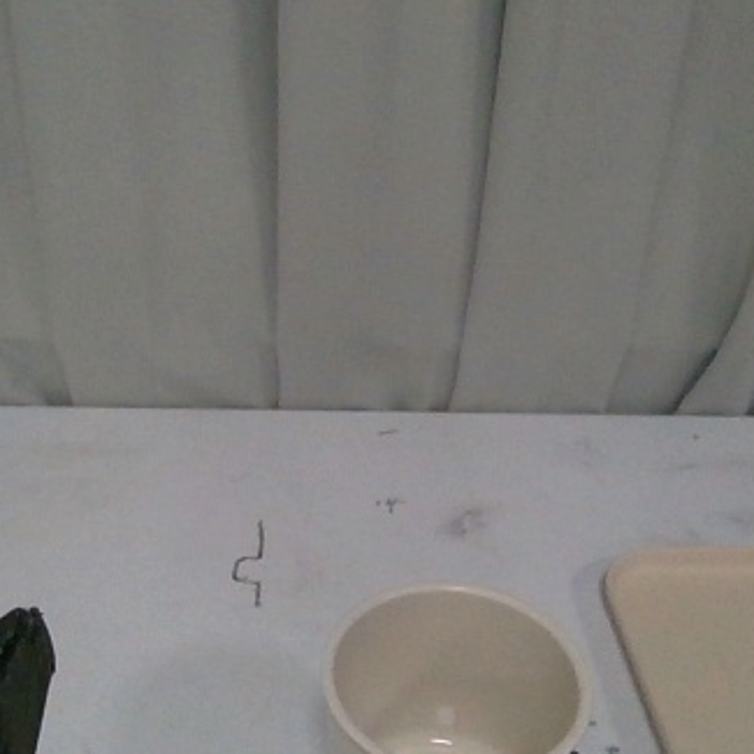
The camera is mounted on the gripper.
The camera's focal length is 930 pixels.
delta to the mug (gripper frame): right 4.7 centimeters, down 22.4 centimeters, forward 20.3 centimeters
